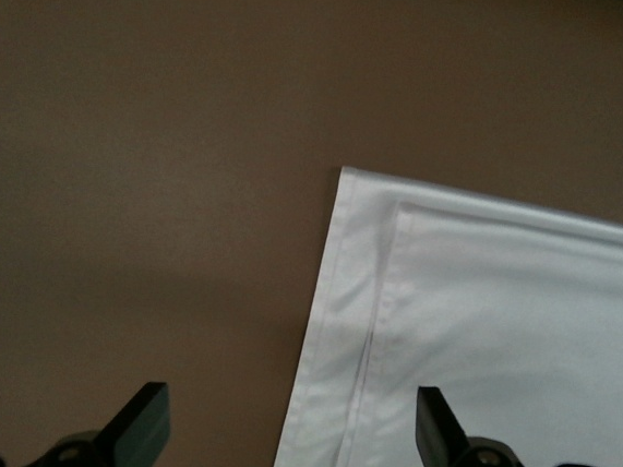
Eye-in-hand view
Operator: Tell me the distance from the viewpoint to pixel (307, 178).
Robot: About 30.0 centimetres.
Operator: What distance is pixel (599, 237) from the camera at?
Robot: Pixel (599, 237) sits about 29.3 centimetres away.
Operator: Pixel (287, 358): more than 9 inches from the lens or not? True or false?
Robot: true
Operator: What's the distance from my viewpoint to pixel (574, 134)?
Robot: Roughly 29.4 centimetres from the viewpoint.
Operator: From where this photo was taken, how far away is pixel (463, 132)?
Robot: It's about 29.6 centimetres away.
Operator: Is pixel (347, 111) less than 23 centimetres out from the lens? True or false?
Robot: false
